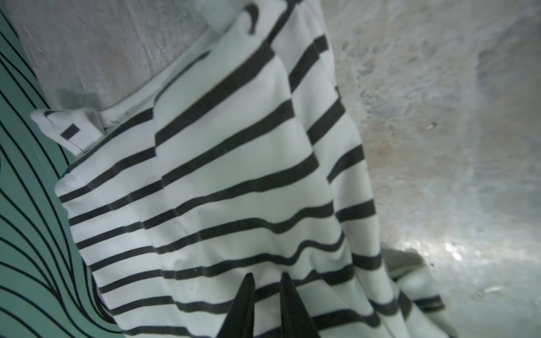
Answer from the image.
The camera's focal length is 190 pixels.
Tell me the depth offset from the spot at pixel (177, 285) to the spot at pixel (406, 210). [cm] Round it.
-5

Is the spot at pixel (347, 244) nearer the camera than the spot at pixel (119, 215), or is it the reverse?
spot at pixel (347, 244)

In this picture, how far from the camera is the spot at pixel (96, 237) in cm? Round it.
14

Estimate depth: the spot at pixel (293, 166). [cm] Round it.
8

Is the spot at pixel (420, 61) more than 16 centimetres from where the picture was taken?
no

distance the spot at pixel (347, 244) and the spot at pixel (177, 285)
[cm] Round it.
11

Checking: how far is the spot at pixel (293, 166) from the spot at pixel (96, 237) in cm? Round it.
16

